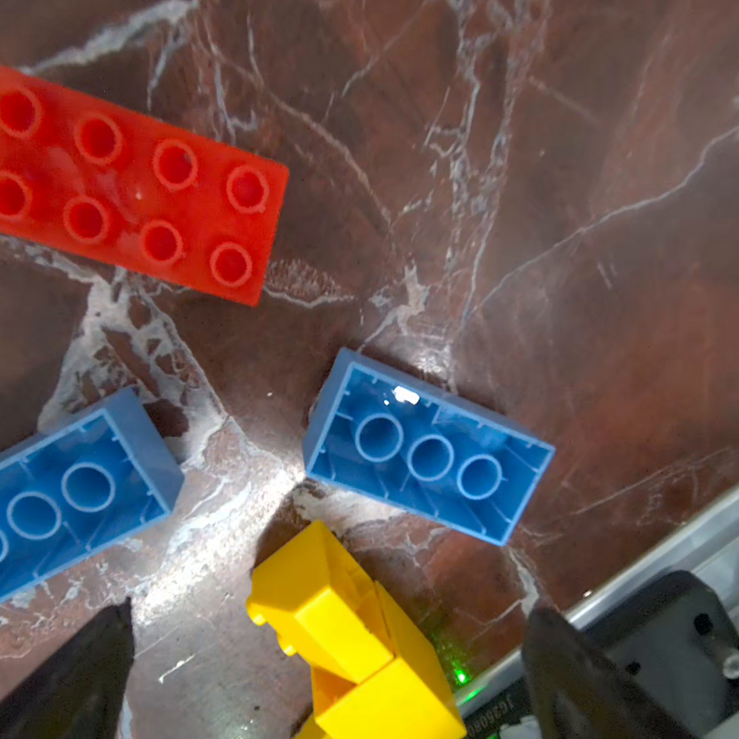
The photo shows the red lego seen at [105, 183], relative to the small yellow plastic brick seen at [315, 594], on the left.
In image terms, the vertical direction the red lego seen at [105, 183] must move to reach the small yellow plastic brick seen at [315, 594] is down.
